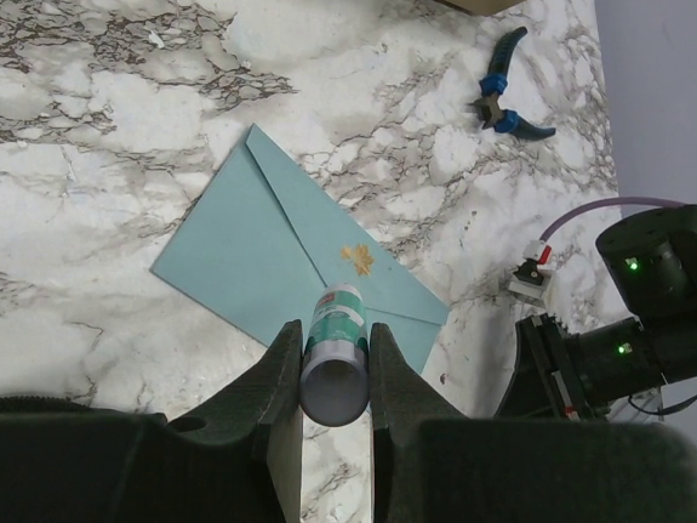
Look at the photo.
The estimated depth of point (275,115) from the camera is 0.312 metres.
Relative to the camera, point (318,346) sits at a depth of 0.120 metres.
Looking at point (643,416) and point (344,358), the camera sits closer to point (344,358).
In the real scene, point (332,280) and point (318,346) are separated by 0.208 metres, point to point.
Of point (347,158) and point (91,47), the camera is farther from point (347,158).
